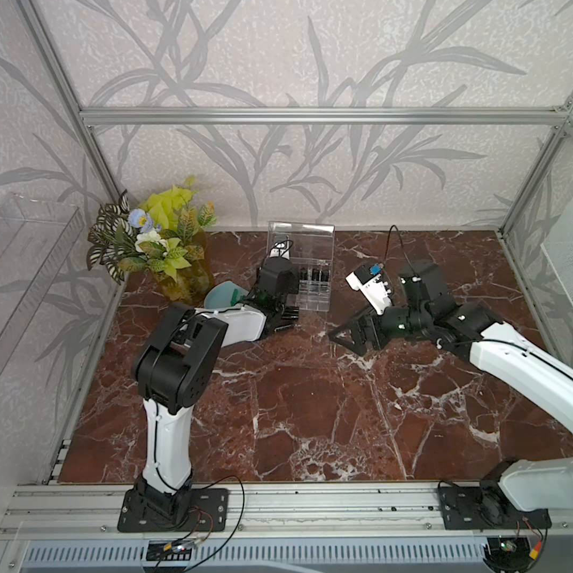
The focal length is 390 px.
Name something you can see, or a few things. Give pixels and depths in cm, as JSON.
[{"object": "clear acrylic lipstick organizer", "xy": [312, 254], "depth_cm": 117.4}, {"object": "aluminium front rail frame", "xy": [339, 533], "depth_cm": 73.7}, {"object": "artificial flower plant vase", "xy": [162, 235], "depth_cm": 90.5}]
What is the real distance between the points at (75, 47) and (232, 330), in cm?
72.2
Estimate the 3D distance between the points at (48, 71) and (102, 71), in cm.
10.7
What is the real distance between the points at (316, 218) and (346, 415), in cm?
61.3
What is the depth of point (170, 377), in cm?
52.6
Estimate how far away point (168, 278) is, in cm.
89.4
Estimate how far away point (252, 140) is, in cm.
103.9
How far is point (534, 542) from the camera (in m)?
0.712
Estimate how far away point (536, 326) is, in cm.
103.1
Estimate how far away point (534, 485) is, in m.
0.576
